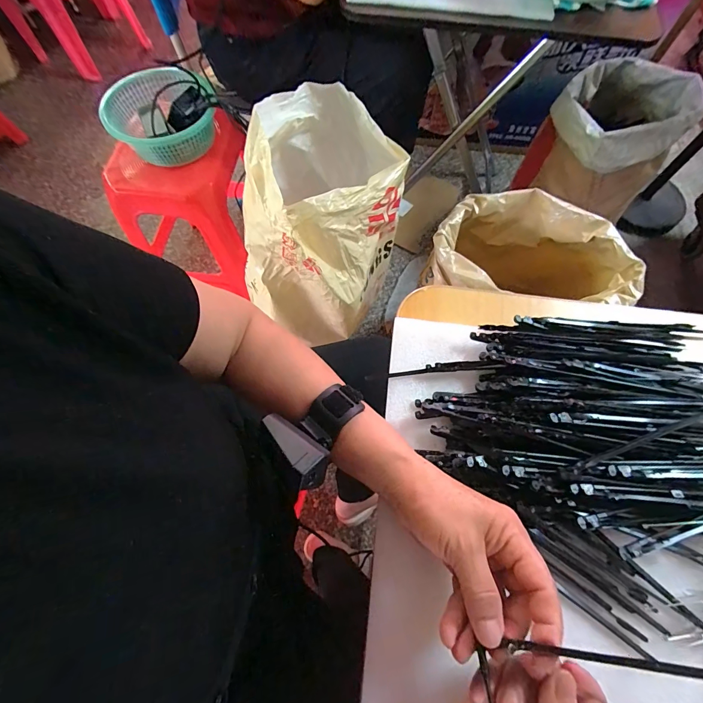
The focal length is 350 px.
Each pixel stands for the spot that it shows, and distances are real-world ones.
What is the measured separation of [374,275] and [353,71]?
0.469 m

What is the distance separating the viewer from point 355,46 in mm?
737

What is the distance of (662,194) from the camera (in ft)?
4.179

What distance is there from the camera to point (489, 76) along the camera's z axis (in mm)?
1198

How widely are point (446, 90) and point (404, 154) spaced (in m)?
0.351

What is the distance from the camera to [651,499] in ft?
0.904

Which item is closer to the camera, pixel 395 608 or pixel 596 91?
pixel 395 608

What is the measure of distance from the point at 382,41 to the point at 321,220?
18.34 inches

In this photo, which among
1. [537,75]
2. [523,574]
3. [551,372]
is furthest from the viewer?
[537,75]

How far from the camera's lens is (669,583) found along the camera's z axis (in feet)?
0.936

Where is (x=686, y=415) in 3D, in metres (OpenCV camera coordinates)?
(0.293, 0.056, 0.307)

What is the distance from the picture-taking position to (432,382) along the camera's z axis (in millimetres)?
352

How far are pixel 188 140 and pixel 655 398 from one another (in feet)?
2.966

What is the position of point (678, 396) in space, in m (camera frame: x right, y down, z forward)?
(0.298, 0.041, 0.320)

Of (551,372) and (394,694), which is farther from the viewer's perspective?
(551,372)

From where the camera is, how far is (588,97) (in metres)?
1.003

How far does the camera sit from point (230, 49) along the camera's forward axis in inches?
34.45

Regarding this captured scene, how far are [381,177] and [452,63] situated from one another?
0.715m

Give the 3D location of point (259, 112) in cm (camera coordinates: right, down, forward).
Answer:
(-16.0, -41.7, 61.7)

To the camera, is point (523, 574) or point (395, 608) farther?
point (395, 608)

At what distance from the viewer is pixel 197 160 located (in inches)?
32.77

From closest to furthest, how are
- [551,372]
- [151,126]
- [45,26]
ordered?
1. [551,372]
2. [151,126]
3. [45,26]

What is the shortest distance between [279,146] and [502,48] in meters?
0.890
